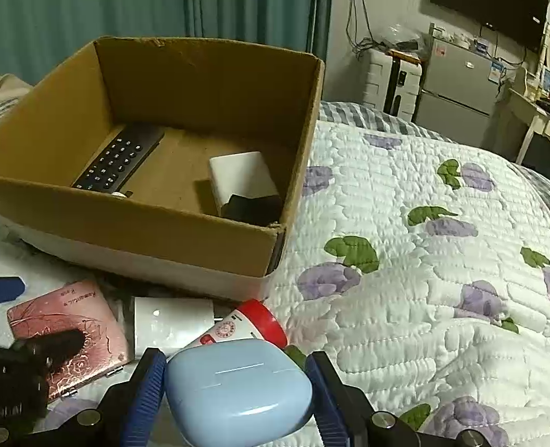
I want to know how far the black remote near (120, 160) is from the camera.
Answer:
Roughly 267 millimeters
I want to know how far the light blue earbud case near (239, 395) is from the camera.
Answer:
Roughly 83 millimeters
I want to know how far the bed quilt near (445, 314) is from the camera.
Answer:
Roughly 168 millimeters
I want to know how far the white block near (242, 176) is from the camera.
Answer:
Roughly 257 millimeters
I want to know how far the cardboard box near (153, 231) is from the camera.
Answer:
Roughly 148 millimeters
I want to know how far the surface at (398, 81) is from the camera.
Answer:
Roughly 1378 millimeters
